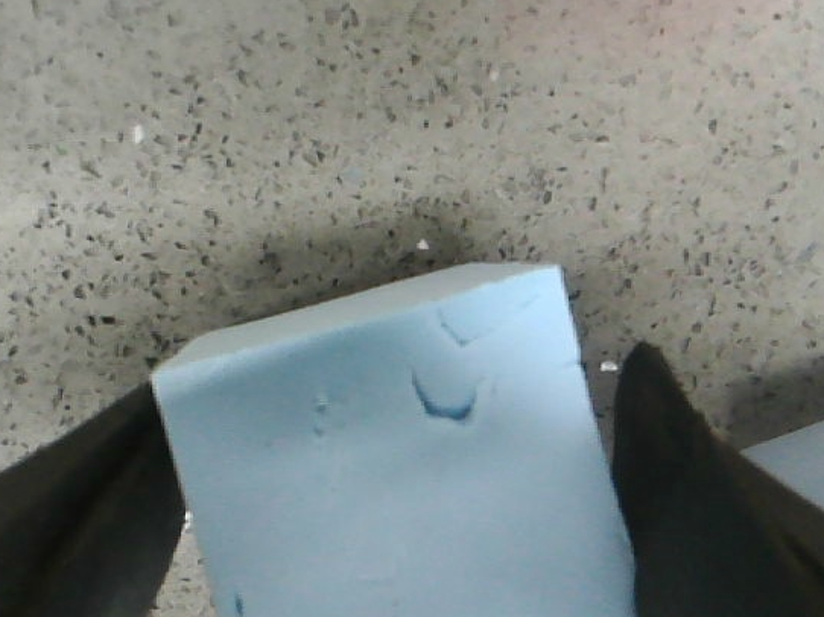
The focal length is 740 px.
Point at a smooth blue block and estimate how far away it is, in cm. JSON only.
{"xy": [388, 453], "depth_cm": 10.5}
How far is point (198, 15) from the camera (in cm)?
15.9
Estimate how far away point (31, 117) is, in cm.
15.6
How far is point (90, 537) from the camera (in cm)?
8.1
